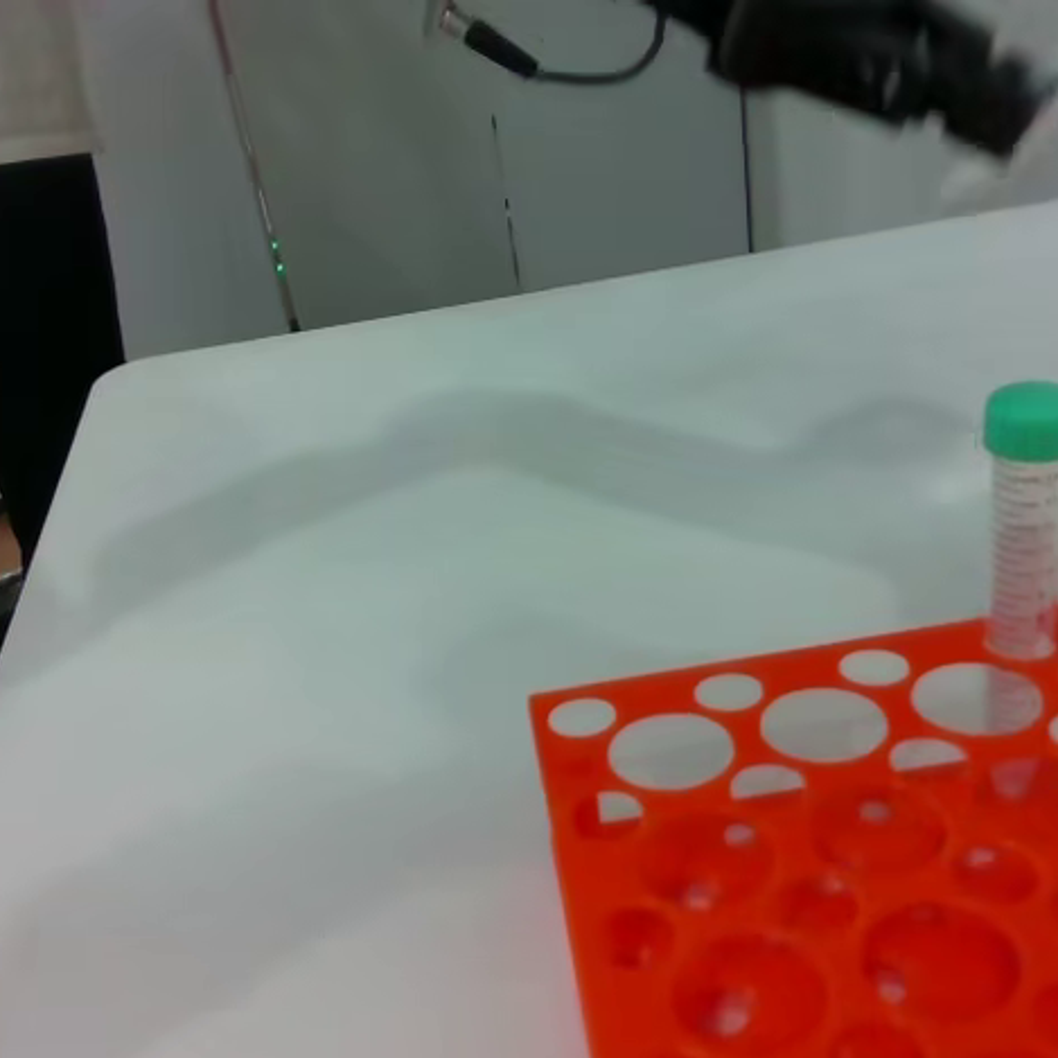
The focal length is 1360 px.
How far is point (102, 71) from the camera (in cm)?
172.4
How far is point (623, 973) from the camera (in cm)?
27.9
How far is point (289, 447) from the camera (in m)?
0.63
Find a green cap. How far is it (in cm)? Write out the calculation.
Position in the image: (1032, 418)
Opposite edges: (1034, 382), (1034, 461)
Apparent size = 461 - 382 = 79 px
Real size ≈ 1.9 cm
Depth = focal length * real size / apparent size = 1360 * 1.9 / 79 = 32.7 cm
